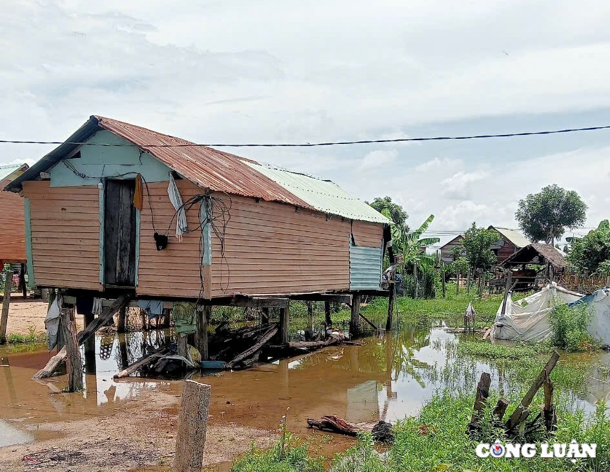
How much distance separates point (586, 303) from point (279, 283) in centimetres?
921

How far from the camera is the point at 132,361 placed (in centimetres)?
1487

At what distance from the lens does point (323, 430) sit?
8.69 meters

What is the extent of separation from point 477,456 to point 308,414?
4.27 meters

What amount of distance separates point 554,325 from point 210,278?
1063cm

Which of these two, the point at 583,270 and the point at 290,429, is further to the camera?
the point at 583,270

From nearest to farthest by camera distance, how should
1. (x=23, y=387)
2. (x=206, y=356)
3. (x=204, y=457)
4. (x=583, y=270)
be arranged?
(x=204, y=457) < (x=23, y=387) < (x=206, y=356) < (x=583, y=270)

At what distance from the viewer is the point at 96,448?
767 centimetres

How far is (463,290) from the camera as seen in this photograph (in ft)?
113

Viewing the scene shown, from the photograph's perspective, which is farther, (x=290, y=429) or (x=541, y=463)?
(x=290, y=429)

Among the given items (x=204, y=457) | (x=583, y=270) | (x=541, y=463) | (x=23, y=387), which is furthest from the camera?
(x=583, y=270)

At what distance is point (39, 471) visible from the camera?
680 centimetres

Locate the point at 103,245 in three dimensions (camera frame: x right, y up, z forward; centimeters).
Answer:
(-452, -22, 1277)

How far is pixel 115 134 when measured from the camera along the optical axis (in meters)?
12.2

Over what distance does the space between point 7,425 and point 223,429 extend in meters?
3.38

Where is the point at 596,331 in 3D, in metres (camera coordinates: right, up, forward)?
(8.52, -2.80, 16.64)

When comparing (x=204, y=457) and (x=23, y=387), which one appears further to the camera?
(x=23, y=387)

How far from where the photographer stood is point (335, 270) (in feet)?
58.8

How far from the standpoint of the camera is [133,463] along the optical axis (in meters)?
7.14

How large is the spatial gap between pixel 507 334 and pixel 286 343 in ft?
23.4

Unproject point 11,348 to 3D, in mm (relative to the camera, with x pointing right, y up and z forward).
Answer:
(-8296, -3173, 16062)

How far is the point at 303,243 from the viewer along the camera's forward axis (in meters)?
15.7

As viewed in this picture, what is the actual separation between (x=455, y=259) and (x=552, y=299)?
23.8 meters
